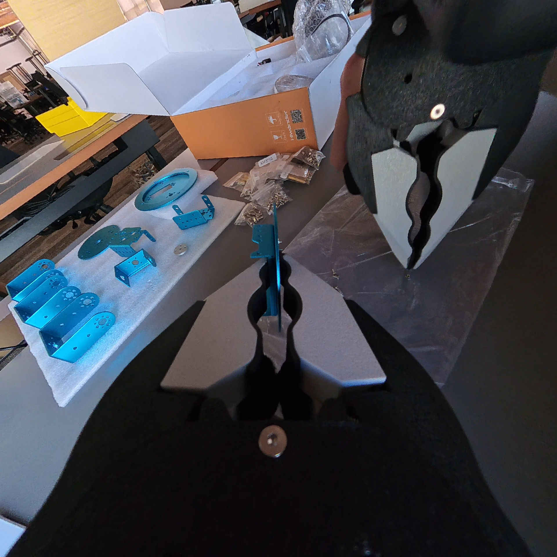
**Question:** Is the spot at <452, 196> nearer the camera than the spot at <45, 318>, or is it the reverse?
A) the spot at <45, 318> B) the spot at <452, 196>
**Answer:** B

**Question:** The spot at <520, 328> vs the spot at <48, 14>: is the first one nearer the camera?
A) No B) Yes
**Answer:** B

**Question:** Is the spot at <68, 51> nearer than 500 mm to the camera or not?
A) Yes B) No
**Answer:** B

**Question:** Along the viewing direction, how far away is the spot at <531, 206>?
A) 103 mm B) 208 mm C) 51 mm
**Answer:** B

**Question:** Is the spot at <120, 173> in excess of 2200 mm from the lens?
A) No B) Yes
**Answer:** B

